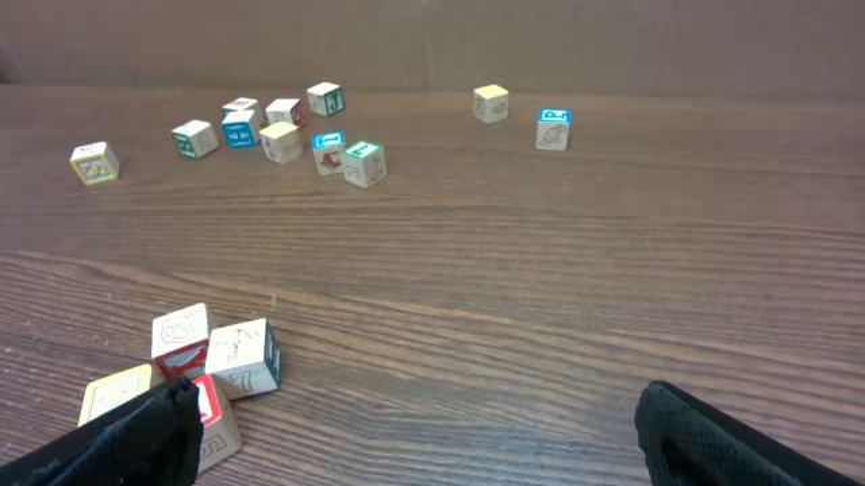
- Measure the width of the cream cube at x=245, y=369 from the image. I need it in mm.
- 39 mm
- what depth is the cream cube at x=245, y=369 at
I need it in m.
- 0.229 m
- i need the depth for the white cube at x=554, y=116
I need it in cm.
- 42.1 cm
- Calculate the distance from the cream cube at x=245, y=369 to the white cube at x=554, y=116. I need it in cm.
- 34.5 cm
